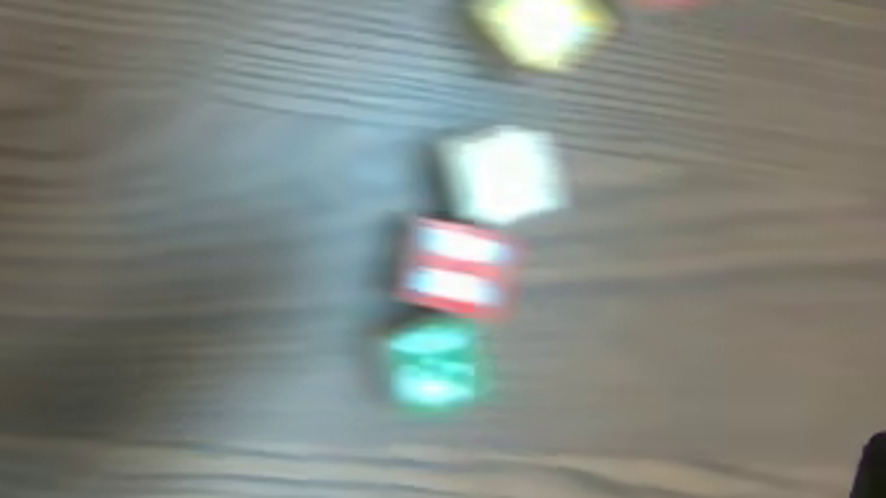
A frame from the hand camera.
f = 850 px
To bring the yellow cube at (543, 19) over to the green-bordered block at (433, 350), does the robot need to move it down or up in the image?
Answer: down
Looking at the picture, is the red-bordered block at (457, 256) to the right or to the left of the fingertips?
Answer: right
The green-bordered block at (433, 350) won't move. To reach it, does the red-bordered block at (457, 256) go up or down in the image?
Answer: down
Suppose the gripper extends 10 cm forward. Do the fingertips end up beyond the point level with the yellow cube at (543, 19)?
Answer: no
